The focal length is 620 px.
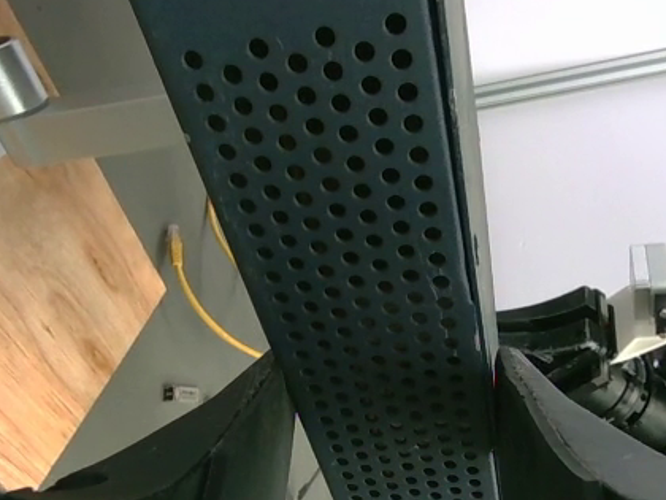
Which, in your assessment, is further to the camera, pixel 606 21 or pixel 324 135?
pixel 606 21

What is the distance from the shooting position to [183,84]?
0.10 m

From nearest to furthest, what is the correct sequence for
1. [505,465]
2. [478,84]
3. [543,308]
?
[505,465] < [543,308] < [478,84]

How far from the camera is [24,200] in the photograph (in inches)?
16.78

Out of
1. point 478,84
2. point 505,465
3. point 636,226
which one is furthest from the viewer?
point 478,84

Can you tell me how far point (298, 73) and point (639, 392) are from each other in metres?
0.43

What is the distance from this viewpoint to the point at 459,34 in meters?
0.10

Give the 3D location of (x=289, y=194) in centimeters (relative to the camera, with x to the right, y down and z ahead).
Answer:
(-0.7, -0.9, 10.6)

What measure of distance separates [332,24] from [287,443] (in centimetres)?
8.2

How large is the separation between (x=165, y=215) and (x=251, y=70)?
1.700ft

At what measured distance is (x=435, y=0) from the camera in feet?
0.28

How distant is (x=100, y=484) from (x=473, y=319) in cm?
7.0

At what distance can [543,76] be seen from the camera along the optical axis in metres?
0.95

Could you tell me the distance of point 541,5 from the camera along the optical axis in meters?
0.76

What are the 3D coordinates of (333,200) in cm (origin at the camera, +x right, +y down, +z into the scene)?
(0.0, -0.8, 10.5)

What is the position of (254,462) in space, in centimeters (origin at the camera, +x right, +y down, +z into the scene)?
(-1.3, 3.4, 10.0)

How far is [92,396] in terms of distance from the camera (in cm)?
45.5

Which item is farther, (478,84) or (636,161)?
(478,84)

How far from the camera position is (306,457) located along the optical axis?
32.16 inches

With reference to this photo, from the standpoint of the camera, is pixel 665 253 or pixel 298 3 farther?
pixel 665 253

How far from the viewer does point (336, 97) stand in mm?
96

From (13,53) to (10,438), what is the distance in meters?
0.22

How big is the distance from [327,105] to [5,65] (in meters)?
0.30
